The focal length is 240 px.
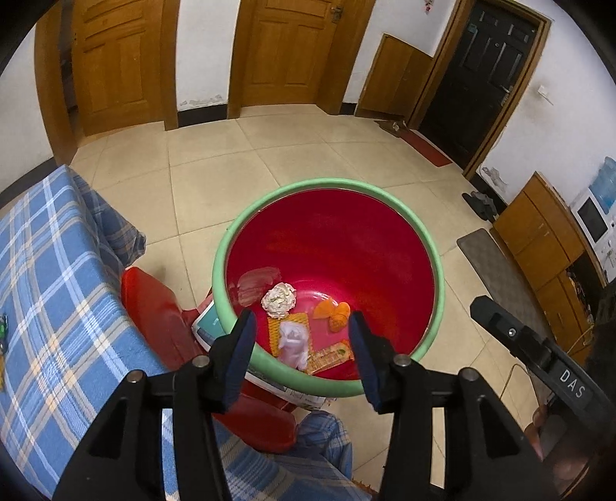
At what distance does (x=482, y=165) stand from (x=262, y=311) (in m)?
2.225

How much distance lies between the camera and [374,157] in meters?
1.498

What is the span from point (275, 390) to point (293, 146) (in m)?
1.334

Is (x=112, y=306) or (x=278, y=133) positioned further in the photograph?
(x=278, y=133)

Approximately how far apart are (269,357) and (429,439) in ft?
0.455

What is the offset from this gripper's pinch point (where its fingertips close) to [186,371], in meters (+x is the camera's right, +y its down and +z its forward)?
(-0.040, 0.005, -0.064)

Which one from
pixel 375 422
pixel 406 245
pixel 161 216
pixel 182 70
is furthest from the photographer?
pixel 182 70

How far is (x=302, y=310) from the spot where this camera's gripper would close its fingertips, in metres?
0.327

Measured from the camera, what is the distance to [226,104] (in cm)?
134.3

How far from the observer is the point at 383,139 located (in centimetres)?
174.1

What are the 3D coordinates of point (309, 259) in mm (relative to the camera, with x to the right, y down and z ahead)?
(7, 8, 409)

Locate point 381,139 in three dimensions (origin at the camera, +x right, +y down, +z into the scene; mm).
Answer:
(638, -964, 1734)

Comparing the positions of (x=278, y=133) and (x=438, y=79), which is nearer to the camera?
(x=278, y=133)

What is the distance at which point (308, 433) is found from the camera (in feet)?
0.762

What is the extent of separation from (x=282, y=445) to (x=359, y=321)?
0.169 metres

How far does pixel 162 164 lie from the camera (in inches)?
41.08

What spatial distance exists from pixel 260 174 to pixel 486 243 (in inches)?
57.80

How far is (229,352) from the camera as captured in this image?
82mm

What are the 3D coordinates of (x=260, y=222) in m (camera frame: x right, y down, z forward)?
(-0.053, -0.039, 0.278)

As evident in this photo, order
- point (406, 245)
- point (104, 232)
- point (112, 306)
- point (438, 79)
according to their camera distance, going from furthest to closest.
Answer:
point (438, 79)
point (104, 232)
point (406, 245)
point (112, 306)

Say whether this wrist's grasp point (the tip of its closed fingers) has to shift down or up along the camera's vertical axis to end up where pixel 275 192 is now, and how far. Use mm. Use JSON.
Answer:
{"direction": "up", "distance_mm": 109}

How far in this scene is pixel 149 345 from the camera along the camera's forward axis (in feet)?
0.440

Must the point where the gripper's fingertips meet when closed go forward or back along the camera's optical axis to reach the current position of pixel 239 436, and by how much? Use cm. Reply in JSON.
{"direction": "forward", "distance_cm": 2.6}

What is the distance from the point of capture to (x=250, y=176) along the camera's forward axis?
3.621 feet

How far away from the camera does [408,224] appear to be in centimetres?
27.5

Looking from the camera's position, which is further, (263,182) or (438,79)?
(438,79)

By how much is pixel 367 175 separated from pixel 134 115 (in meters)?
1.729
